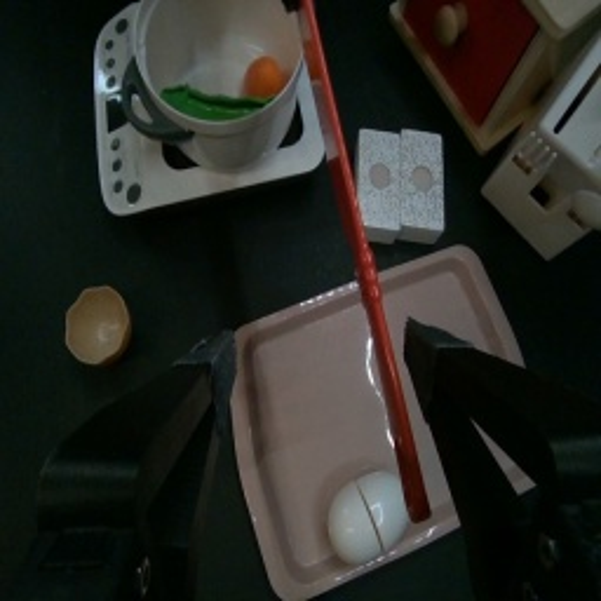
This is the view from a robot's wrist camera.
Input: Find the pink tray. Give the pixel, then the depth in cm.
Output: <468, 318>, 28.8 centimeters
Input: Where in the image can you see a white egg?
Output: <362, 510>
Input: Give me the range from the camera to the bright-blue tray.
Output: I can't find the bright-blue tray in this picture.
